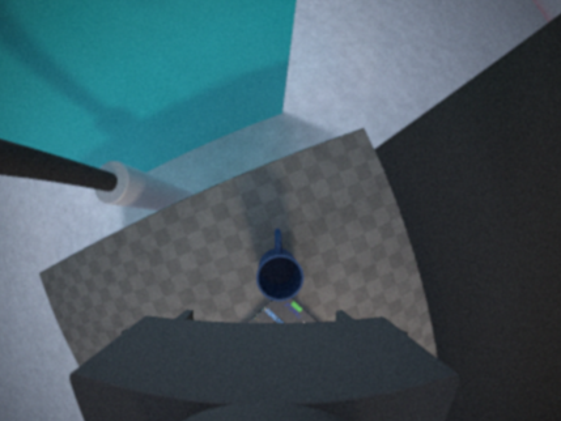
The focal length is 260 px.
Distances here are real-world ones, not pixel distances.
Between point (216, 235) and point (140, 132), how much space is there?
1.837 feet

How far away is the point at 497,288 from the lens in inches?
20.00

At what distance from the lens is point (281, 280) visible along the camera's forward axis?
45.5cm

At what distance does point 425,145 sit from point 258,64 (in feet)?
1.788

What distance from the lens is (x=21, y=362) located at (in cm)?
98.5

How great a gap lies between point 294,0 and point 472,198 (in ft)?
2.112

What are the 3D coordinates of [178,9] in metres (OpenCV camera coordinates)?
(-0.191, -0.395, 0.372)

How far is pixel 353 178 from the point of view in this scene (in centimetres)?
47.5

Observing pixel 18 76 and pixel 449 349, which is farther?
pixel 449 349

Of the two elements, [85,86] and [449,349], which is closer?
[85,86]

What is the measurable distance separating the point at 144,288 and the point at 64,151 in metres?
0.544

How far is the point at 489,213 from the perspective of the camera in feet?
1.608

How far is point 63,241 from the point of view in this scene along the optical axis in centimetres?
107.1

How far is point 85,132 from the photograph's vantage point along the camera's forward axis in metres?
0.581

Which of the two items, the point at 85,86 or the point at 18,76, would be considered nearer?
the point at 18,76

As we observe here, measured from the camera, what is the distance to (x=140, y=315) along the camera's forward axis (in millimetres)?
441

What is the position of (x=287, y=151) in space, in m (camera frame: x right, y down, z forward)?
(0.031, -0.269, 1.150)
